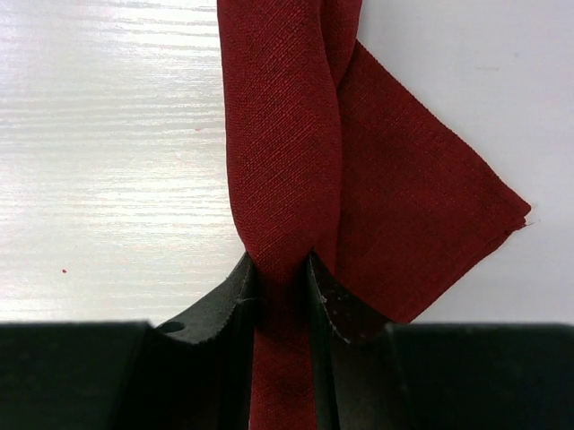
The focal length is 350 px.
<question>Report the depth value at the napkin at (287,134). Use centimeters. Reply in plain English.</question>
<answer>The napkin at (287,134) has a depth from the camera of 12.8cm.</answer>
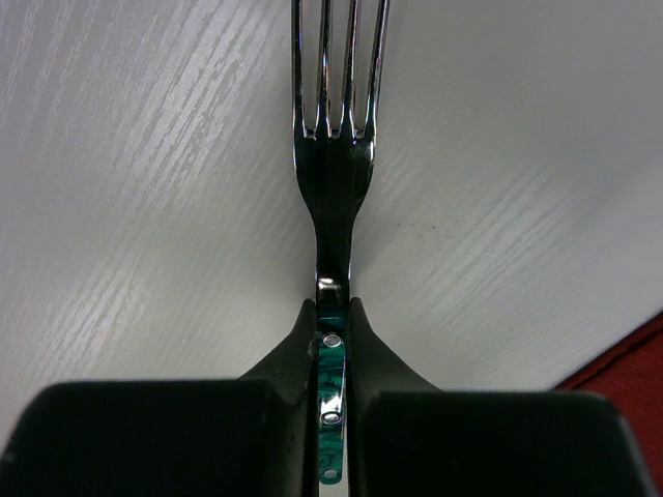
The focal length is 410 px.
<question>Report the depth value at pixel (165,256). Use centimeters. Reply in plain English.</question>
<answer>Pixel (165,256) has a depth from the camera of 13.6cm.</answer>
